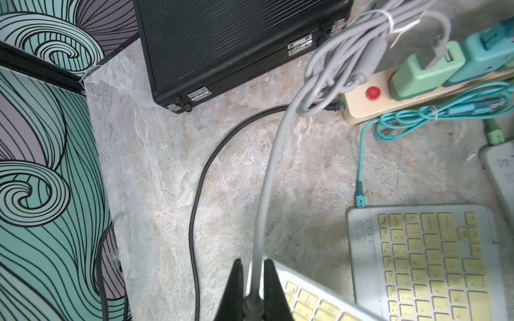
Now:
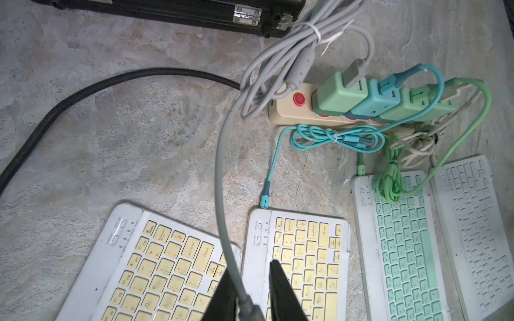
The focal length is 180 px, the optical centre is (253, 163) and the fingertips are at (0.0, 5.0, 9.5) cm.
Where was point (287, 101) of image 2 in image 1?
[360, 101]
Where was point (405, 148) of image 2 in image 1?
out of view
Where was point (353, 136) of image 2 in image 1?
[463, 104]
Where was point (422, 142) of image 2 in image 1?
out of view
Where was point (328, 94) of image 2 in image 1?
[406, 81]
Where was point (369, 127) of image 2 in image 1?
[489, 86]
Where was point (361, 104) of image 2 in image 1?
[460, 71]
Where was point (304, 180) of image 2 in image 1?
[404, 170]
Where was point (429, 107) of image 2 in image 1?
out of view
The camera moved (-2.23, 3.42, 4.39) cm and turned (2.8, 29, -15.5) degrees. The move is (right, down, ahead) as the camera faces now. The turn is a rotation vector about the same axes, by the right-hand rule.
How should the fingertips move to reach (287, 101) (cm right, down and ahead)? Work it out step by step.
Same point in image 1: (360, 101)
Lens distortion: small
Without the rotation = (360, 101) rotated by (-2.8, -29, 15.5) degrees = (268, 134)
Disparity in y = 134 - 101 = 33 px
Pixels from centre = 134 - 163 = -29 px
Depth = (focal length * move down - pixels from centre * move ahead) / disparity = (180 * 3.42 - (-29) * 4.39) / 33 = (615.6 - (-127.31)) / 33 = 742.91 / 33 = 22.5 cm
Right of the camera ≈ 4.3 cm
Down from the camera ≈ -7.3 cm
From the fingertips = (right, down, depth) - fingertips = (4.3, -7.3, 22.5) - (0.0, 5.0, 9.5) = (4.3, -12.3, 13.0) cm
Between the fingers? no
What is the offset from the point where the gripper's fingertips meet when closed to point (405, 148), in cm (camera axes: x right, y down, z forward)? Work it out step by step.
Same point in image 1: out of view, so can't triangulate
Depth by eye ≈ 23.9 cm
Right of the camera = (x - centre x) * depth / focal length = (405 - 253) * 23.9 / 180 = 20.2 cm
Down from the camera = (y - centre y) * depth / focal length = (148 - 163) * 23.9 / 180 = -2.0 cm
From the fingertips = (right, down, depth) - fingertips = (20.2, -2.0, 23.9) - (0.0, 5.0, 9.5) = (20.2, -7.0, 14.4) cm
Between the fingers? no
